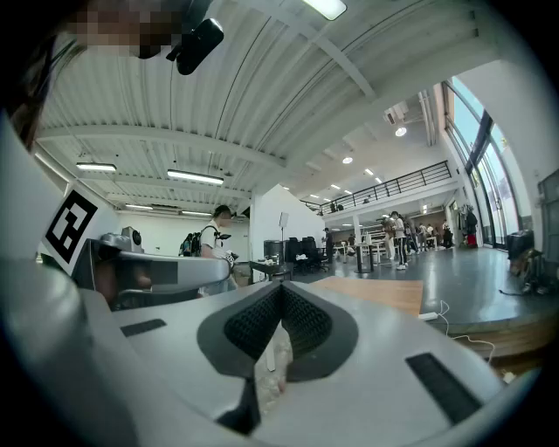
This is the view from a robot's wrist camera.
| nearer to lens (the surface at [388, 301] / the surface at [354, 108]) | The surface at [388, 301]. |
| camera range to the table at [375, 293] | 80 cm. |
